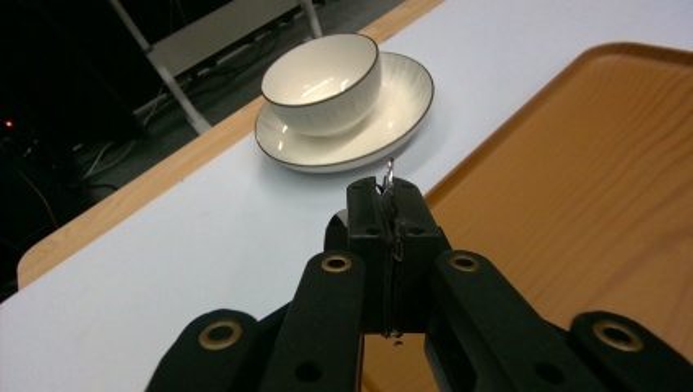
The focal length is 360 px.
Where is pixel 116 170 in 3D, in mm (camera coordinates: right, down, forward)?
(-1078, -121, 1652)

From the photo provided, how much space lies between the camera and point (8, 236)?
115.1 centimetres

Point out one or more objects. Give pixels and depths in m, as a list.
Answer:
- tray (574,203): 0.250 m

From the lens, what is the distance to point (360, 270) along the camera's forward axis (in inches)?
2.86

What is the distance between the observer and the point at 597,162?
266 millimetres

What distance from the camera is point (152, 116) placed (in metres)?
1.903

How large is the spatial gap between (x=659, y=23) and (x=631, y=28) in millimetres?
22

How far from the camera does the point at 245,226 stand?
1.061 feet

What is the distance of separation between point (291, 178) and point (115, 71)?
1785mm

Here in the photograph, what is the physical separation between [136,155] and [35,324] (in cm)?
159.2

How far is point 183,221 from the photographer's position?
0.349 m

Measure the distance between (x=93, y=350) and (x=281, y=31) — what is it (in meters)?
2.234

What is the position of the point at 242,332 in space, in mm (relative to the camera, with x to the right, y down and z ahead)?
(-17, 22, 58)

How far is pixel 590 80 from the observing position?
1.061 feet

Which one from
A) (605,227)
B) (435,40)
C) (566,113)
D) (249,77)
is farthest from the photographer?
(249,77)

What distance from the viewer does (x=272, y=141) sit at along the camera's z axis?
1.169ft

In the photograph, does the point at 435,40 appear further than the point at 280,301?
Yes

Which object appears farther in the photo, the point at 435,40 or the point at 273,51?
the point at 273,51
